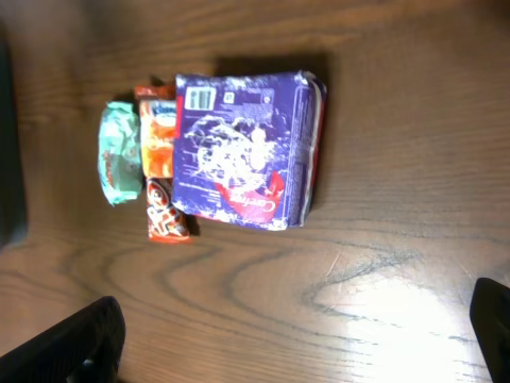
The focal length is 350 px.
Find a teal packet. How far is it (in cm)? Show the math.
Pixel: (118, 160)
Edge pixels: (115, 102), (121, 202)
Size in the image = sqrt((121 - 115)^2 + (202 - 102)^2) = 100 px
Actual size ≈ 11.2 cm
Distance from the camera = focal length * actual size / size in the image = 350 * 11.2 / 100 = 39.2 cm
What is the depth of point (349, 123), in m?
0.290
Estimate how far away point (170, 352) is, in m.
0.417
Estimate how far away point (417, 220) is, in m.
0.272
